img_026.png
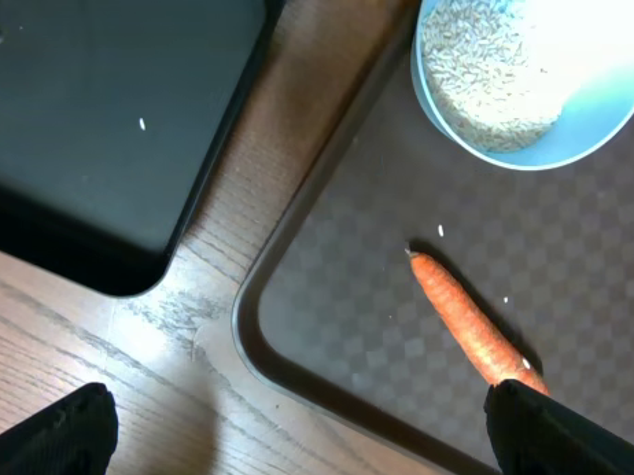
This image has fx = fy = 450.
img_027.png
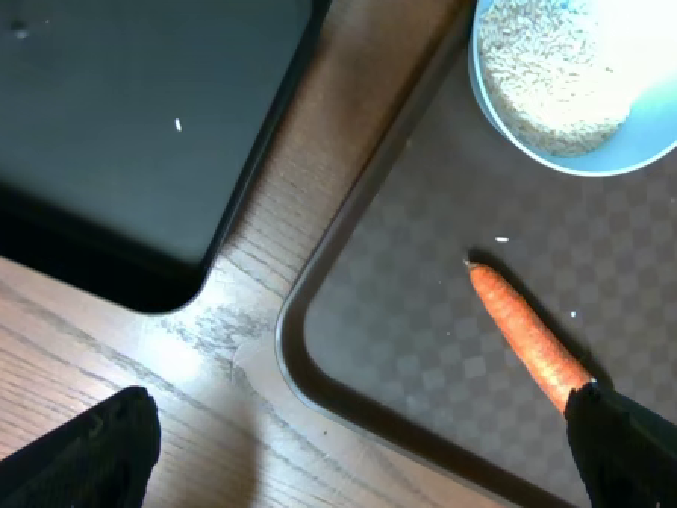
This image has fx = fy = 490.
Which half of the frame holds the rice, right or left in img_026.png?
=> Right.
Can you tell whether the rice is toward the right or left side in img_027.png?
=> Right.
